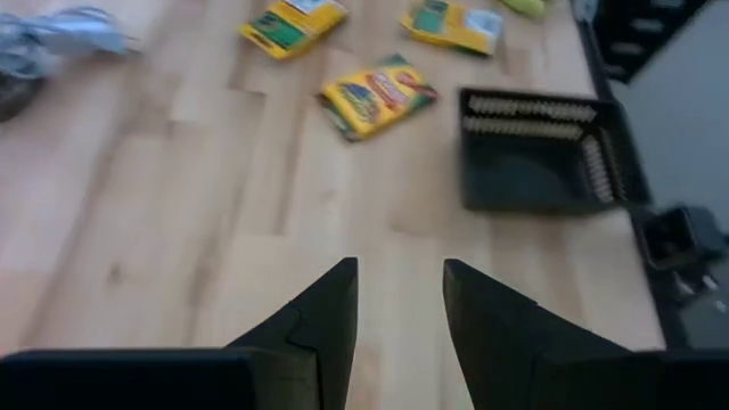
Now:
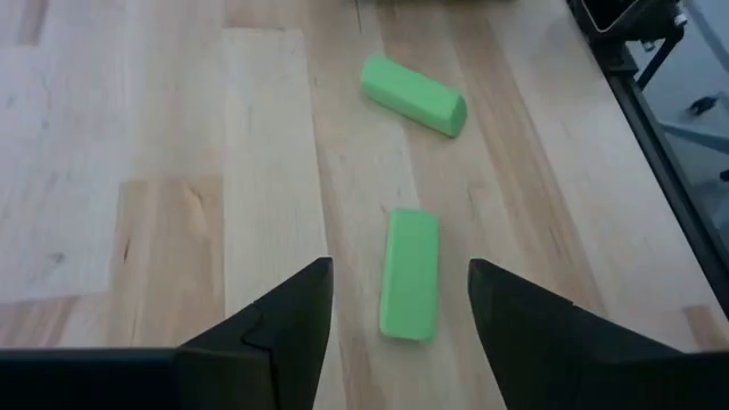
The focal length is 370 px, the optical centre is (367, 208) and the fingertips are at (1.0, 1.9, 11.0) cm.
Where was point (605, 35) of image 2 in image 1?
[658, 270]
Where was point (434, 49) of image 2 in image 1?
[522, 255]
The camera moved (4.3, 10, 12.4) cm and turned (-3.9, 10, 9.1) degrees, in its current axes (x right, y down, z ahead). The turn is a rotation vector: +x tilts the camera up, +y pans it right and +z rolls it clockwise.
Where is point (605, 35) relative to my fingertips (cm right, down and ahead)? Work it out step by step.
Same point in image 1: (658, 270)
Lens distortion: small
Corrected for the turn = (658, 270) rotated by (3.9, -10, -9.1) degrees = (568, 202)
Disparity in y = 202 - 35 = 167 px
Pixels from centre = 202 - 208 = -6 px
Depth = (focal length * move down - pixels from centre * move ahead) / disparity = (370 * 10 - (-6) * 12.4) / 167 = (3700 - (-74.4)) / 167 = 3774.4 / 167 = 22.6 cm
Right of the camera ~ 14.7 cm
Down from the camera ~ -10.7 cm
Offset = (right, down, depth) - fingertips = (14.7, -10.7, 22.6) - (1.0, 1.9, 11.0) = (13.7, -12.6, 11.6) cm
Between the fingers? no
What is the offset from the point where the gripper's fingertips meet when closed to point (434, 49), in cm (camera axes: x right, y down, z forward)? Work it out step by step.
Same point in image 1: (522, 255)
Lens distortion: small
Corrected for the turn = (522, 255) rotated by (3.9, -10, -9.1) degrees = (453, 209)
Disparity in y = 209 - 49 = 160 px
Pixels from centre = 209 - 208 = 1 px
Depth = (focal length * move down - pixels from centre * move ahead) / disparity = (370 * 10 - 1 * 12.4) / 160 = (3700 - 12.4) / 160 = 3687.6 / 160 = 23.0 cm
Right of the camera = (x - centre x) * depth / focal length = (434 - 367) * 23.0 / 370 = 4.2 cm
Down from the camera = (y - centre y) * depth / focal length = (49 - 208) * 23.0 / 370 = -9.9 cm
Offset = (right, down, depth) - fingertips = (4.2, -9.9, 23.0) - (1.0, 1.9, 11.0) = (3.2, -11.8, 12.0) cm
Between the fingers? no
